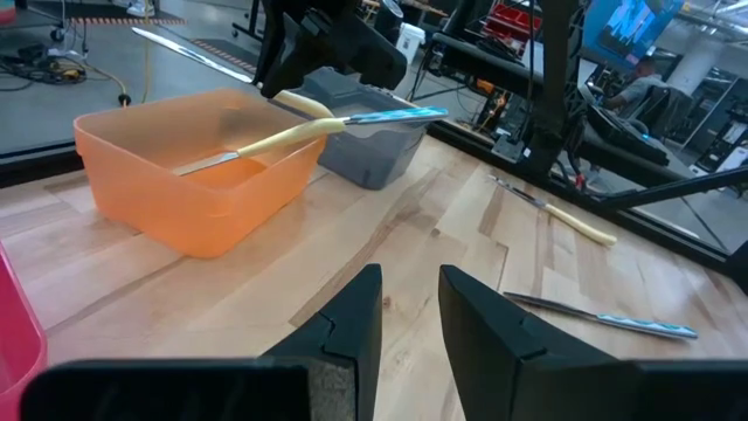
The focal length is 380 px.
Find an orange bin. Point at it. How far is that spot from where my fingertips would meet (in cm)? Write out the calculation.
Where the fingertips would meet: pixel (412, 280), depth ~ 11.0 cm
Orange bin: pixel (199, 209), depth ~ 25.1 cm
Ahead = object depth - fingertip depth = 25.1 - 11.0 = 14.1 cm
Right of the fingertips ~ -12.9 cm
Down from the fingertips ~ -2.2 cm
Total distance = sqrt(ahead**2 + right**2 + down**2) = sqrt(14.1**2 + (-12.9)**2 + (-2.2)**2) = 19.2 cm
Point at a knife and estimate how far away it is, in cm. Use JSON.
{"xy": [663, 329], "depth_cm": 39.9}
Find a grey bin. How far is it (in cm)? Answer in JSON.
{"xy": [367, 153], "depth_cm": 44.5}
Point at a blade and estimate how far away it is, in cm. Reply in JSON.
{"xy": [544, 303], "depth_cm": 37.9}
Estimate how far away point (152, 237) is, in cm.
28.4
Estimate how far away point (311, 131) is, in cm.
36.8
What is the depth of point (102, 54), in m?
3.032
